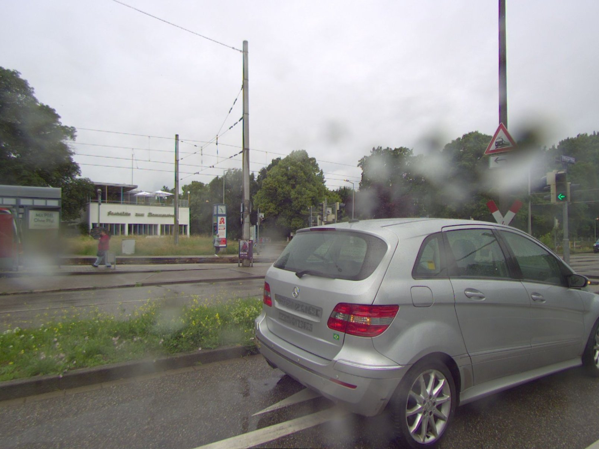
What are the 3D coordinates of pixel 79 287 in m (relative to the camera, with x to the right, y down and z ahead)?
(-6.83, 1.88, 11.11)

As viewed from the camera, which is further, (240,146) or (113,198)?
(113,198)

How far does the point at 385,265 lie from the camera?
2.55 m

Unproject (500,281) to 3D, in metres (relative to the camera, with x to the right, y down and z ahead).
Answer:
(1.69, 0.46, 3.18)

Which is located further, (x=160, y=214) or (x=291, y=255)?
(x=160, y=214)

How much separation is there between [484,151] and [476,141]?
367mm

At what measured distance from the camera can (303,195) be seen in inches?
2475

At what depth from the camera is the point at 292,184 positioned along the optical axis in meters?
68.0

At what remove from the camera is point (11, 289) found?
1016cm

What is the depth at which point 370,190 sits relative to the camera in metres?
58.2

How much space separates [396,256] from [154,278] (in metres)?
11.8

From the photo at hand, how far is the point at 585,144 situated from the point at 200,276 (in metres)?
87.9

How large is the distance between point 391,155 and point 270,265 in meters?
80.2

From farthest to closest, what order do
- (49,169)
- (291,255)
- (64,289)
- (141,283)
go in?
(49,169)
(141,283)
(64,289)
(291,255)

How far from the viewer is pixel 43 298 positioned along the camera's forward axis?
1353 centimetres

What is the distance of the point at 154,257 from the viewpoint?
77.3 feet

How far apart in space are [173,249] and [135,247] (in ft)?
8.57

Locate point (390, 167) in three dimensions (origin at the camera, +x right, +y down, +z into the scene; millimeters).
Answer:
(19307, -11777, 79577)

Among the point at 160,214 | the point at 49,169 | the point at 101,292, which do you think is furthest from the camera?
the point at 160,214

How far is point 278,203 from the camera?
6413cm

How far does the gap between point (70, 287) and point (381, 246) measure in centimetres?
1149

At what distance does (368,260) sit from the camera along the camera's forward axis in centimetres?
269

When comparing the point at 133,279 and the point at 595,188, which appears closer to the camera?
the point at 133,279
